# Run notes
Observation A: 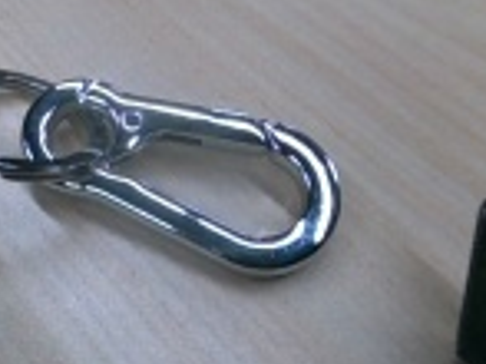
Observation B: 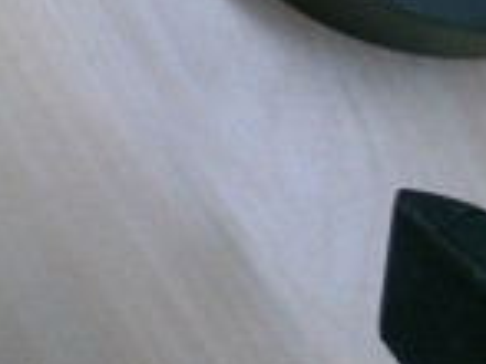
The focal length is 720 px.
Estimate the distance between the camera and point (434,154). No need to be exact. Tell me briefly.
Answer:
Roughly 18 cm.
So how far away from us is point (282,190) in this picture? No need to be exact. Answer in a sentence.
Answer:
Point (282,190) sits about 18 cm away.
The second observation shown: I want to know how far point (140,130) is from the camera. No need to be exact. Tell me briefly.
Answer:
Approximately 17 cm.
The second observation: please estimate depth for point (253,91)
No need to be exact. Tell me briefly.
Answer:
Maybe 18 cm.
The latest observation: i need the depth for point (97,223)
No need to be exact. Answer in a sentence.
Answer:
That's 17 cm.
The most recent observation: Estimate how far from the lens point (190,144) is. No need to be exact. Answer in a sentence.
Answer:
I'd estimate 17 cm.
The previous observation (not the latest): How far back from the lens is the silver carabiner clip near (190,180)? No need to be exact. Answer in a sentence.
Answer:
I'd say 12 cm.
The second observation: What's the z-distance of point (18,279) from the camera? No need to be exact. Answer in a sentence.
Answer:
I'd estimate 17 cm.
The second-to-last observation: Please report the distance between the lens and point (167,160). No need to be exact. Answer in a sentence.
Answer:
That's 12 cm.
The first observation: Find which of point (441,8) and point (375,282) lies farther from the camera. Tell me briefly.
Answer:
Probably point (441,8).
